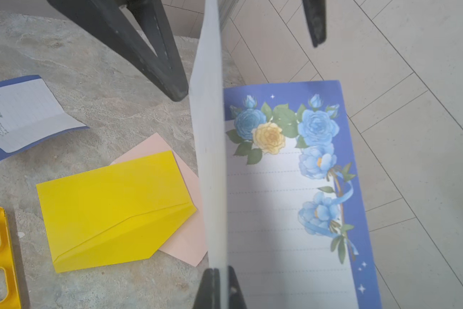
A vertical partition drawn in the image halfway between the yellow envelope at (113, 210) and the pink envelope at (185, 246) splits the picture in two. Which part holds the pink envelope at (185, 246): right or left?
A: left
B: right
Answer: B: right
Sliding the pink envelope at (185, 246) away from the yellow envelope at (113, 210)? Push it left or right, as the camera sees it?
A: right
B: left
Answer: A: right
